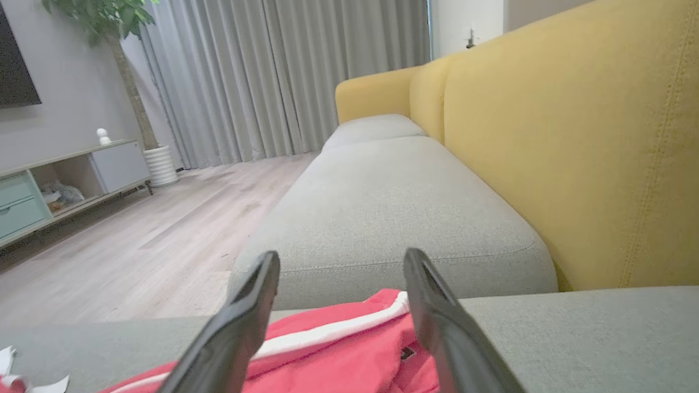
[request] Which one is less deep in the scene, the surface at (77, 147) or the surface at (689, 278)?
[reply] surface at (689, 278)
[request] Which one is less deep in the scene, the surface at (214, 246) or the surface at (312, 272)?
[reply] surface at (312, 272)
[request] Which one is less deep in the scene, the surface at (107, 0) or the surface at (312, 6)?
[reply] surface at (107, 0)
[request] How far back from the lens is the surface at (112, 96)? [m]
[reply] 2.86
[request] Tell me how far it is between the surface at (214, 246) and the surface at (312, 6). [m]
[reply] 2.69
[request] The surface at (112, 96) from the surface at (107, 0), distance? [m]
[reply] 0.75
